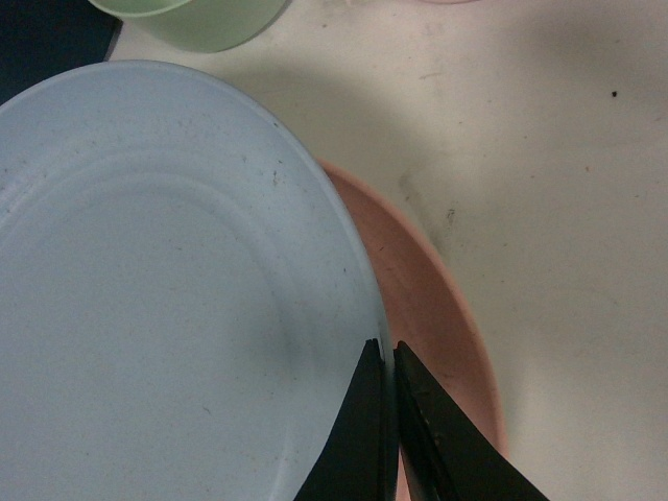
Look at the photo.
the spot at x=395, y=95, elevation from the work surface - 0.000 meters
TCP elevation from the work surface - 0.079 meters
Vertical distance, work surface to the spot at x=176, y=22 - 0.032 meters
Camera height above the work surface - 0.179 meters
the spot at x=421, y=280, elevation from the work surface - 0.025 meters
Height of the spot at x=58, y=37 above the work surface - 0.033 meters
